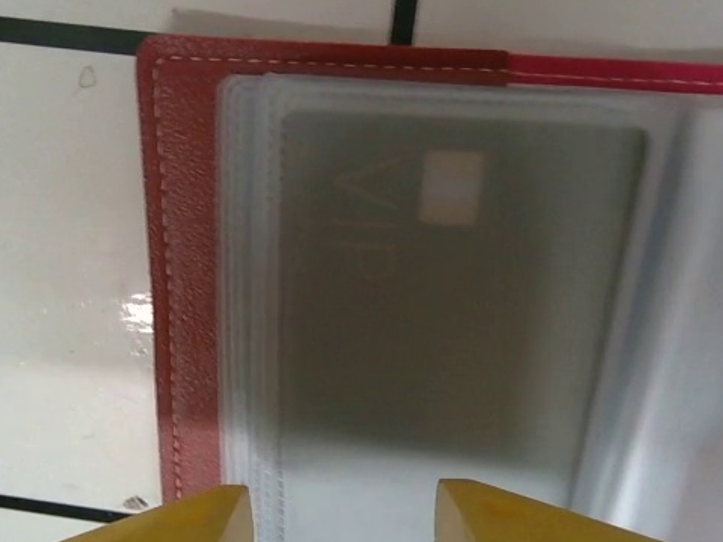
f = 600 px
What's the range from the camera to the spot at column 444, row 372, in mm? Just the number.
104
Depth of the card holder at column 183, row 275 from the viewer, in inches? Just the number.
4.1
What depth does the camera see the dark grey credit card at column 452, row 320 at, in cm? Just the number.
10.1
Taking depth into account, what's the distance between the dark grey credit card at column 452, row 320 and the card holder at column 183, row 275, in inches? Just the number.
1.9
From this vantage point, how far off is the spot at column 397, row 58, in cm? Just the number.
9.4
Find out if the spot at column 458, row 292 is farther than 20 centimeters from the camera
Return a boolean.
false
